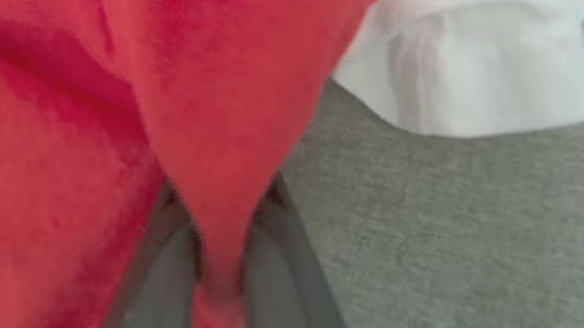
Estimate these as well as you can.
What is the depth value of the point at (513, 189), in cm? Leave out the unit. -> 10.0
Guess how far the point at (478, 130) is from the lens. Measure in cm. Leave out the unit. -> 9.6
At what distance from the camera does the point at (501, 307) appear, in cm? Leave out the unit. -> 10.1
